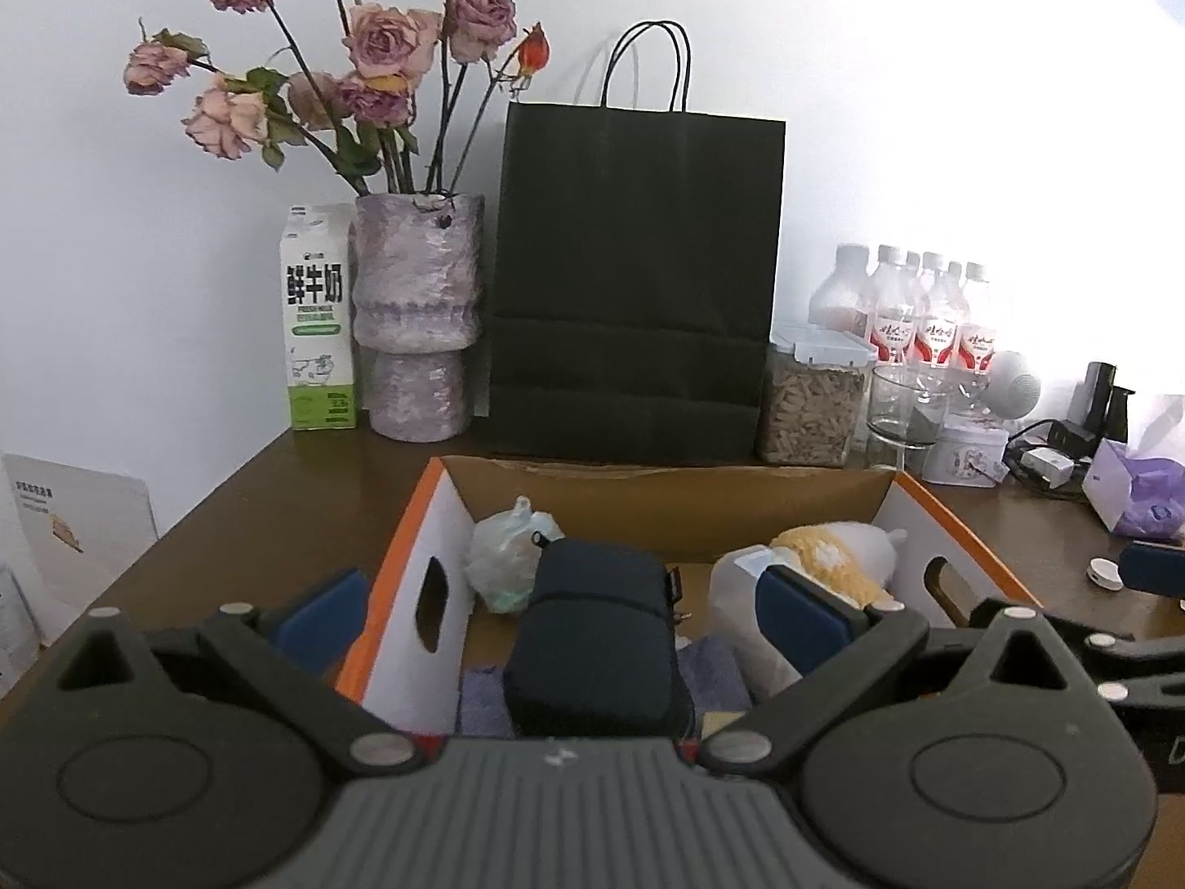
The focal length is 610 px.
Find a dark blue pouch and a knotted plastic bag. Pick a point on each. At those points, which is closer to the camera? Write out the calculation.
Dark blue pouch: pixel (597, 634), depth: about 24.9 cm
Knotted plastic bag: pixel (507, 552), depth: about 32.4 cm
Depths: 24.9 < 32.4
Closer to the camera: dark blue pouch
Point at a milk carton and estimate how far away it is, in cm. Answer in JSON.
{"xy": [317, 319], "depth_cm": 57.3}
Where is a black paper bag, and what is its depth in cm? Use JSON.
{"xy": [634, 274], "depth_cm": 52.5}
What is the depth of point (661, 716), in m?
0.212
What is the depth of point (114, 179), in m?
0.624
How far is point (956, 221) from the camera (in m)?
0.576
